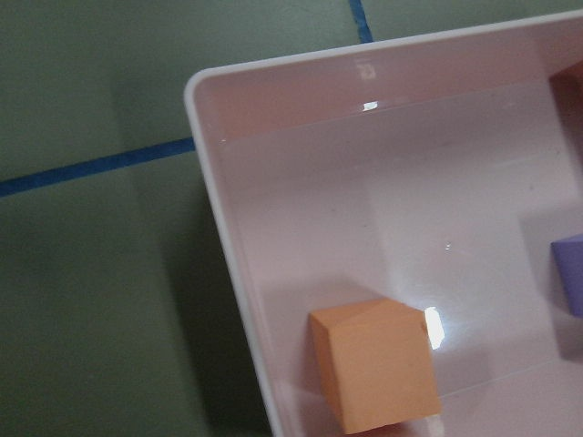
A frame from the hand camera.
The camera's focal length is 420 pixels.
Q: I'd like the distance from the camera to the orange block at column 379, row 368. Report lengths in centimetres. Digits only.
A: 24.9
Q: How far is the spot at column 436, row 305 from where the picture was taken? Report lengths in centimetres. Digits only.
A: 31.8
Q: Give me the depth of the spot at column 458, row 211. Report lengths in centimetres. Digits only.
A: 32.5
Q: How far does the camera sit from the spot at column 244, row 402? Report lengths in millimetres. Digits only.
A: 296
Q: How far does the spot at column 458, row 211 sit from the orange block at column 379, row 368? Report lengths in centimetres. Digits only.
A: 14.3
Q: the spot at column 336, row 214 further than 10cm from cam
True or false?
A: true
